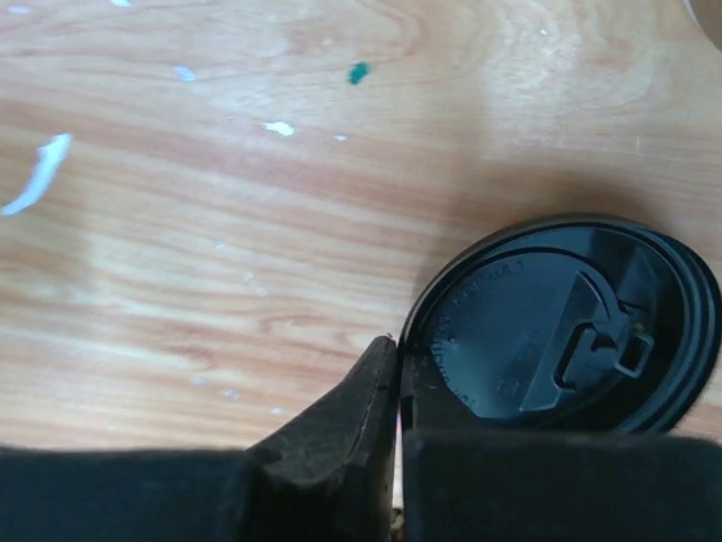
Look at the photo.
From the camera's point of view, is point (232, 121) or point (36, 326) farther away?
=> point (36, 326)
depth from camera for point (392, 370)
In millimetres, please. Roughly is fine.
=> 118 millimeters
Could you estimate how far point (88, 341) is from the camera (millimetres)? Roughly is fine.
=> 192 millimeters
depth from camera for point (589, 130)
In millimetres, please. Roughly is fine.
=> 139 millimeters
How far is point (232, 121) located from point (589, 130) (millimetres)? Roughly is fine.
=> 93 millimeters
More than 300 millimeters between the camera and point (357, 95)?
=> no
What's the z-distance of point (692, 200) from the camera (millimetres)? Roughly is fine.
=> 143 millimeters
